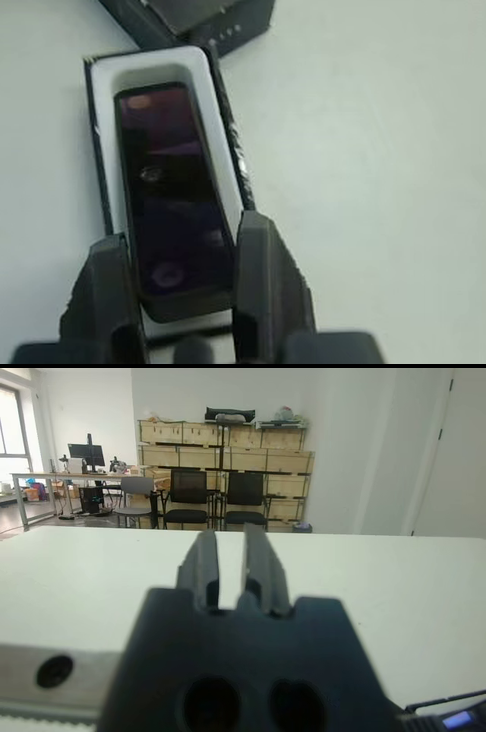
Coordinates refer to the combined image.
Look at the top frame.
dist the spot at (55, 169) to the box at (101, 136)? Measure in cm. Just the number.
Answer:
3.2
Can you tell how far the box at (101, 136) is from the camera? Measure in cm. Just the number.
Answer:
13.2
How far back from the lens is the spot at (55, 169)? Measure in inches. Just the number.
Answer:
5.9
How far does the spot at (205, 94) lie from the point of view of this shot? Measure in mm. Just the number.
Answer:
146
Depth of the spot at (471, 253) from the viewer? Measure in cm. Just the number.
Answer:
16.2
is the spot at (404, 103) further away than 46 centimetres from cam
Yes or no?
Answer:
no
